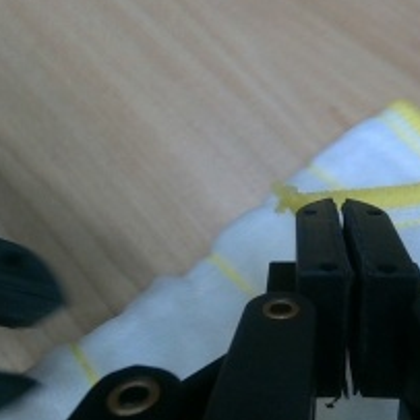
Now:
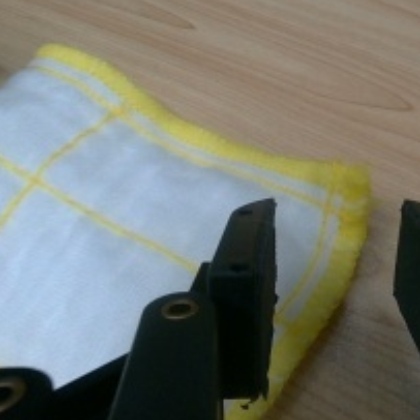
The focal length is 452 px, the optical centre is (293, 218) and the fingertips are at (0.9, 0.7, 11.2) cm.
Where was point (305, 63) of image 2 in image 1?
out of view
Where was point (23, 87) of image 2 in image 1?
[360, 137]
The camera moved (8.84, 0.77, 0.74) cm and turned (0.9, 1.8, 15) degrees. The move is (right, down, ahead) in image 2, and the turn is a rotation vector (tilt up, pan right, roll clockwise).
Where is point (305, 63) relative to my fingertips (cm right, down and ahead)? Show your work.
Same point in image 1: out of view, so can't triangulate
Depth by eye ≈ 17.7 cm
Right of the camera = (x - centre x) · depth / focal length = (305 - 293) · 17.7 / 452 = 0.5 cm
Down from the camera = (y - centre y) · depth / focal length = (63 - 218) · 17.7 / 452 = -6.1 cm
Offset = (right, down, depth) - fingertips = (0.5, -6.1, 17.7) - (0.9, 0.7, 11.2) = (-0.4, -6.8, 6.5) cm
Between the fingers? no
